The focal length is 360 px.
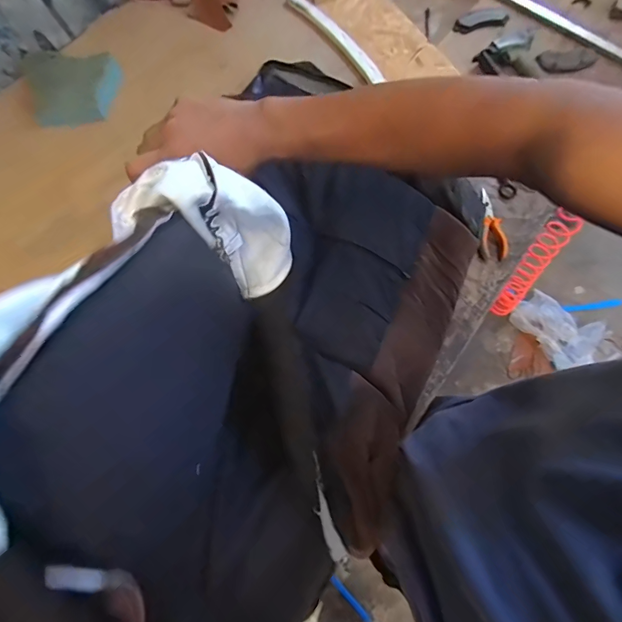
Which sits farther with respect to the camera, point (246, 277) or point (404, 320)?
point (404, 320)

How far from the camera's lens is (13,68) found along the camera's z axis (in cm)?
95.0

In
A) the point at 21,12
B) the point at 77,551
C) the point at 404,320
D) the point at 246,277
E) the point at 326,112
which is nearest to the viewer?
the point at 77,551

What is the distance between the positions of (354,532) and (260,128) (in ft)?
1.513

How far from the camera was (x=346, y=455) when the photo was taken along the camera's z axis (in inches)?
17.40

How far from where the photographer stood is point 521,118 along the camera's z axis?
0.858ft

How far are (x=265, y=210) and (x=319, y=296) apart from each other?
0.966ft

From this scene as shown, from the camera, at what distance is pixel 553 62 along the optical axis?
0.884 meters

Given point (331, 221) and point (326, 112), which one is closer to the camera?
point (326, 112)

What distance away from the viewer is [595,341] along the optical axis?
59.78 inches

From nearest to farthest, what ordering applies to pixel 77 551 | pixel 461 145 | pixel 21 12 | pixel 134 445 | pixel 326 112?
pixel 77 551
pixel 134 445
pixel 461 145
pixel 326 112
pixel 21 12

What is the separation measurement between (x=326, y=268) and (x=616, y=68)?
92.5cm

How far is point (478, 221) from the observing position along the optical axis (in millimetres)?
722

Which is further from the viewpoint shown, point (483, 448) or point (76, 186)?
point (76, 186)

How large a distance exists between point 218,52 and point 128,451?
106.6cm

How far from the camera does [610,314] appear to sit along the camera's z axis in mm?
1508

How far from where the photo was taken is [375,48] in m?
0.955

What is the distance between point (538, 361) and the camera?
1.499 meters

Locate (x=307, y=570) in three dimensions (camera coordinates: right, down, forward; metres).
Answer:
(-0.004, 0.410, 0.564)

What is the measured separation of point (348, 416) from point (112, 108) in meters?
0.950

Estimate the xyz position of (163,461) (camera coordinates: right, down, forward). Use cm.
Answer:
(-10.0, 10.2, 24.5)

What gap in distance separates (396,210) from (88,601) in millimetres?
626

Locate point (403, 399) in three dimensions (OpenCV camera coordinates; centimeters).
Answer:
(15.2, 14.4, 58.5)
